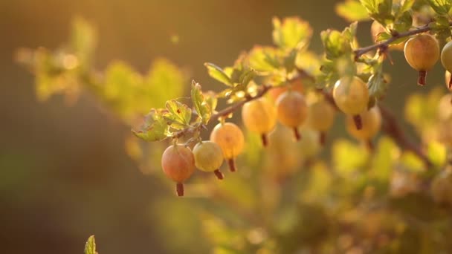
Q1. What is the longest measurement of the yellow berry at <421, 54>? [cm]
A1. 2cm

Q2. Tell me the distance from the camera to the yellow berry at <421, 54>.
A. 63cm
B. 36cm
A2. B.

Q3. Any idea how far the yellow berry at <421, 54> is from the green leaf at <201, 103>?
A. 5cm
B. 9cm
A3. B.

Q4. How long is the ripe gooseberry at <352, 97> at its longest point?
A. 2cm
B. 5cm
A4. A.

